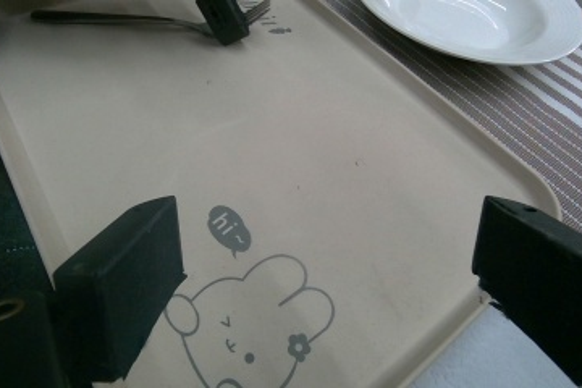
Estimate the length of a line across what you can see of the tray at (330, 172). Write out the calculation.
Real size ≈ 31.5 cm
Opposite edges: (18, 193), (550, 193)
Apparent size = 550 − 18 = 532 px
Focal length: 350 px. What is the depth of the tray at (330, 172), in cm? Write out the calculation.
Depth = focal length × real size / apparent size = 350 × 31.5 / 532 = 20.7 cm
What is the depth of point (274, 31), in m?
0.301
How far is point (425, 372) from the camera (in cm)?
16.9
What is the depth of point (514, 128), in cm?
27.0
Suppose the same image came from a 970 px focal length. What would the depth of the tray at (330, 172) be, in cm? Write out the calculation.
Depth = focal length × real size / apparent size = 970 × 31.5 / 532 = 57.4 cm
